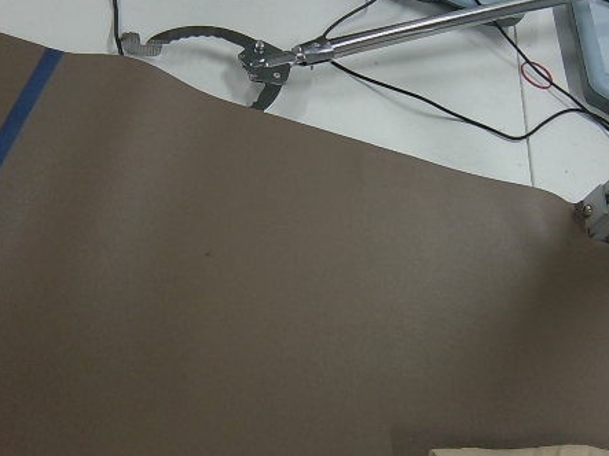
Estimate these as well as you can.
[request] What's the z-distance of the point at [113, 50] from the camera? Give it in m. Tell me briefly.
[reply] Roughly 0.563m from the viewpoint.
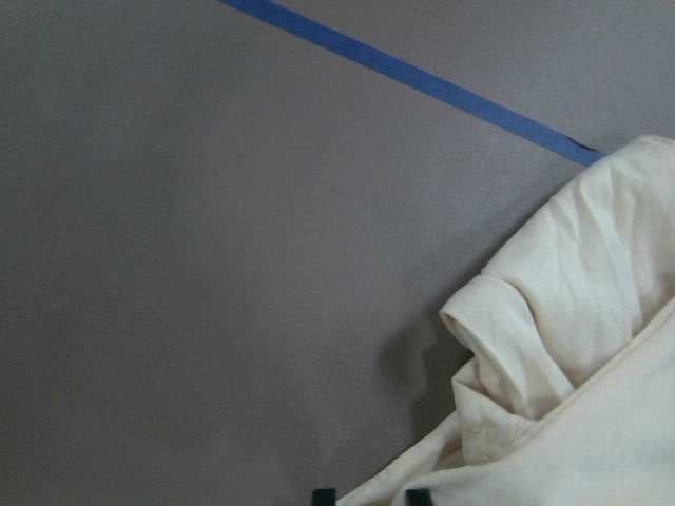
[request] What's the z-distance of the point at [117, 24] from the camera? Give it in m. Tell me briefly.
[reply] Roughly 0.190m from the viewpoint.
